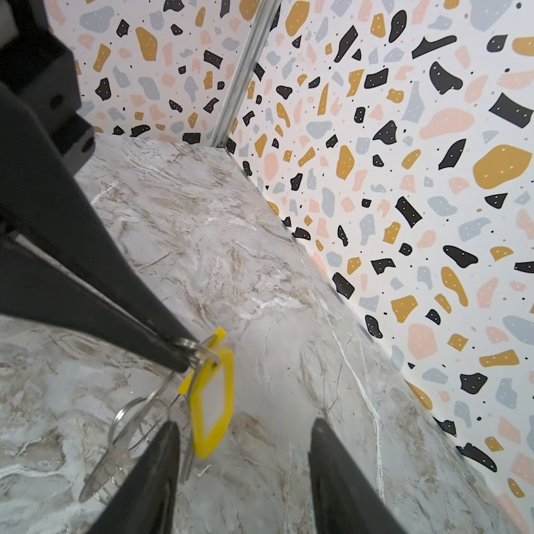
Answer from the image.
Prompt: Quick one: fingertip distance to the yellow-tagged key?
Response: 19 millimetres.

